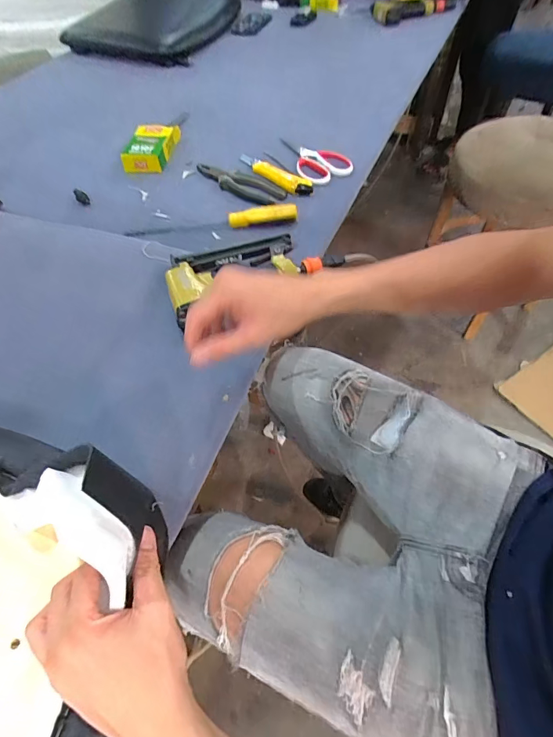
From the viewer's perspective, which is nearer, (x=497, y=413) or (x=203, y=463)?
(x=203, y=463)

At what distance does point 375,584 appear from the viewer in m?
0.43

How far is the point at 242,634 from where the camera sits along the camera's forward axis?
396mm

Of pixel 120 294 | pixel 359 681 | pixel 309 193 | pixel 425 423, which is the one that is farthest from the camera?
pixel 309 193

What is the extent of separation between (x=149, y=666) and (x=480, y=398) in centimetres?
132.2

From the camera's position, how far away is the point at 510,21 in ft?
6.29

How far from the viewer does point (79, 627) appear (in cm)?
26.7

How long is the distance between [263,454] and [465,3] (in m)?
1.77

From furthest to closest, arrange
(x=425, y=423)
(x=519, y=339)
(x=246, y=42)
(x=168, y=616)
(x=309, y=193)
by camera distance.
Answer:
(x=519, y=339)
(x=246, y=42)
(x=309, y=193)
(x=425, y=423)
(x=168, y=616)

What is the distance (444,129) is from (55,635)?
8.975 feet

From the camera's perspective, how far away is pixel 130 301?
0.56 metres

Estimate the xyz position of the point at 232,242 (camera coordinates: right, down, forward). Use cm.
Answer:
(-7.2, -20.8, 65.4)

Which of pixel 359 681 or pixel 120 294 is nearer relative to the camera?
pixel 359 681

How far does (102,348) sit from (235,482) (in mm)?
800

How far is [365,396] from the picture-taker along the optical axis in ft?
1.68

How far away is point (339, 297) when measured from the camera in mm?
373

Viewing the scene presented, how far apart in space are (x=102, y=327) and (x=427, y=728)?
1.796 ft

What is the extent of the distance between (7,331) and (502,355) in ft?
4.51

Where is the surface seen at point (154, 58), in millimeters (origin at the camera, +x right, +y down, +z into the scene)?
(-340, -862, 1102)

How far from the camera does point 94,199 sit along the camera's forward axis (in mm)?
722

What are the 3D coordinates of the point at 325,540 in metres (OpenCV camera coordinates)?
(0.135, 0.466, 1.089)

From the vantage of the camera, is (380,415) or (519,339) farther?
(519,339)

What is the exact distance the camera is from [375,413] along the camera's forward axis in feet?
1.64
